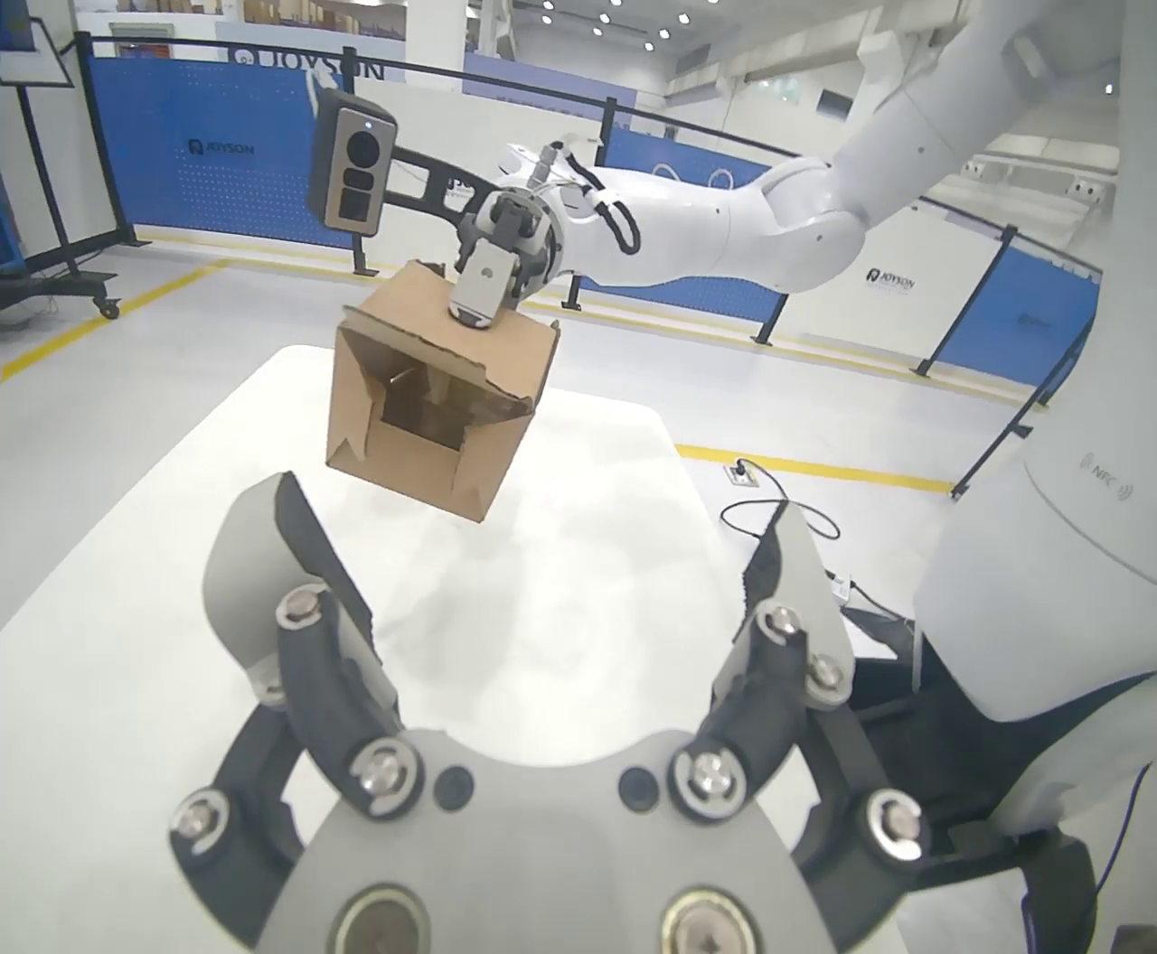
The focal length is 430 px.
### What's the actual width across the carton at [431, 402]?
7.9 centimeters

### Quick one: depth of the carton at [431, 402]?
20.0 centimeters

